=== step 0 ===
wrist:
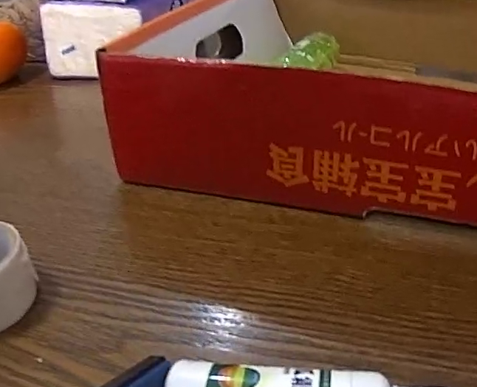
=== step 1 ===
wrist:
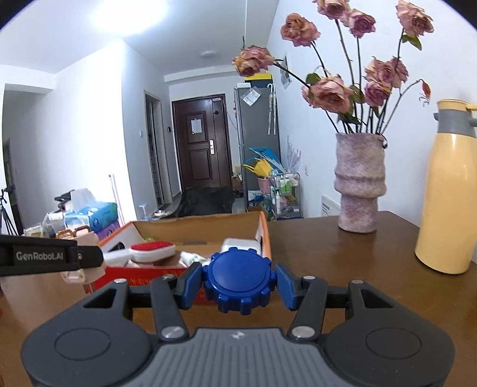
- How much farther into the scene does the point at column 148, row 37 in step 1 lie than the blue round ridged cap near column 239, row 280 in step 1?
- 2037 mm
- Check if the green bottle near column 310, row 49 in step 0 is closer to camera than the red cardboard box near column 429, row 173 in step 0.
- no
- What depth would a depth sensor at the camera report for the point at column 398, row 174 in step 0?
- 227 mm
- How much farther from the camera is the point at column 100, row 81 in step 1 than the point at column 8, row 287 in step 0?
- 1946 mm
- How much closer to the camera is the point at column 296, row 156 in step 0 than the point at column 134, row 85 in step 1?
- 2362 mm
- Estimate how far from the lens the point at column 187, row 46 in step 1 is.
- 2756 mm
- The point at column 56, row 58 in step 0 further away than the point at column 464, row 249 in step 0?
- yes
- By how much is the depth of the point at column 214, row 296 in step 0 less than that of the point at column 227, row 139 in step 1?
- 4346 mm
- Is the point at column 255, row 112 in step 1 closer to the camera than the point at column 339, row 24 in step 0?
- no
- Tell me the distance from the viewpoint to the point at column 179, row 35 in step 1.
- 2299 mm
